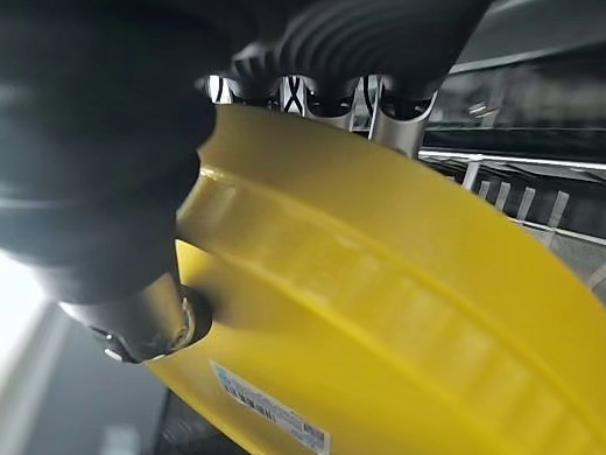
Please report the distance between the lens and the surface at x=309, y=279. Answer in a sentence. Relative to the camera, the surface at x=309, y=279 sits at a depth of 86 millimeters.
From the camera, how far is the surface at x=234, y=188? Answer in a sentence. The camera is separated from the surface at x=234, y=188 by 96 millimeters.
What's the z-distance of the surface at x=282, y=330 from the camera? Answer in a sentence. The camera sees the surface at x=282, y=330 at a depth of 110 millimeters.
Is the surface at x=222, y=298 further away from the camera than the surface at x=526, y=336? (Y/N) Y
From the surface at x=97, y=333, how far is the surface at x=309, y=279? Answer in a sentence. The surface at x=97, y=333 and the surface at x=309, y=279 sit about 50 millimeters from each other.
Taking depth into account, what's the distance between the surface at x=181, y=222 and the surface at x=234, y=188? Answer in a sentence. The actual distance between the surface at x=181, y=222 and the surface at x=234, y=188 is close to 17 millimeters.
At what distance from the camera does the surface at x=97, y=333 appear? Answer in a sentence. The surface at x=97, y=333 lies at roughly 82 millimeters from the camera.
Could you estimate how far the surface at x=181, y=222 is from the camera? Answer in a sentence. Seen from the camera, the surface at x=181, y=222 lies at a depth of 97 millimeters.
